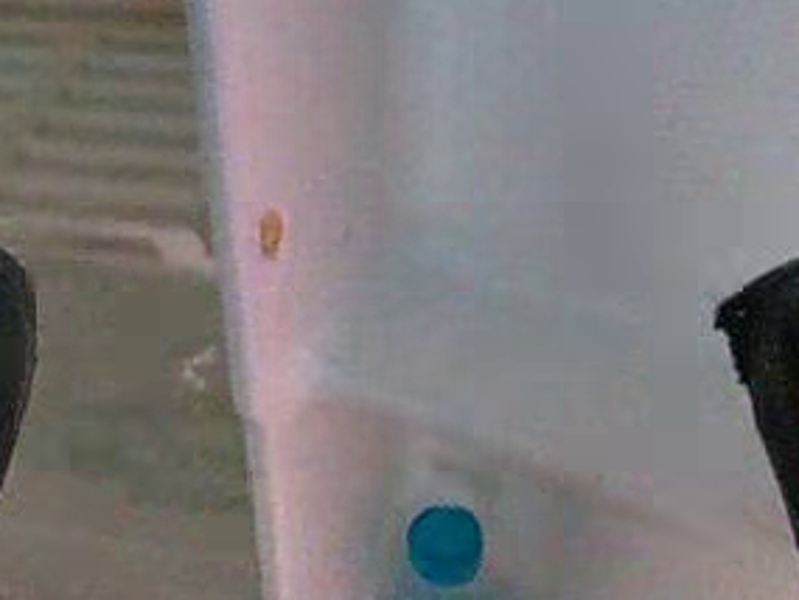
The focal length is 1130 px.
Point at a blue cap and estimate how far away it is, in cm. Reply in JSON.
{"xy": [447, 534], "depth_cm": 44.0}
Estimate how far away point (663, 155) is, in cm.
30.5
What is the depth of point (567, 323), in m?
0.345
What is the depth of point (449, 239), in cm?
36.1
